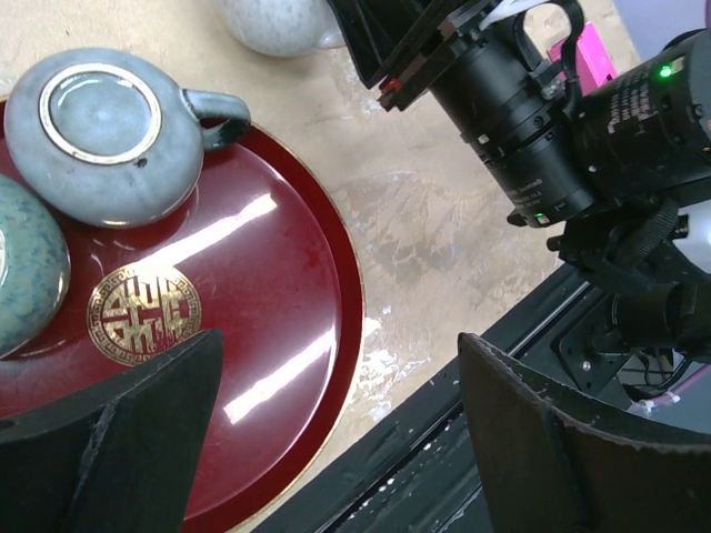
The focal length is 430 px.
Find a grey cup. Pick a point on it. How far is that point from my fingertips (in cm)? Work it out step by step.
Where the fingertips would meet: at (338, 341), depth ≈ 14.8 cm
Grey cup: at (107, 139), depth ≈ 21.5 cm
Forward = object depth − fingertip depth = 21.5 − 14.8 = 6.7 cm
Right of the fingertips ≈ -12.0 cm
Down from the fingertips ≈ -9.0 cm
Straight-line distance = √(forward² + right² + down²) = √(6.7² + (-12.0)² + (-9.0)²) = 16.4 cm
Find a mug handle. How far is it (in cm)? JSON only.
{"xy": [206, 104], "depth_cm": 24.9}
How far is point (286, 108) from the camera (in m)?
0.348
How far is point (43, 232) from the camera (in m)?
0.212
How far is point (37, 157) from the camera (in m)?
0.208
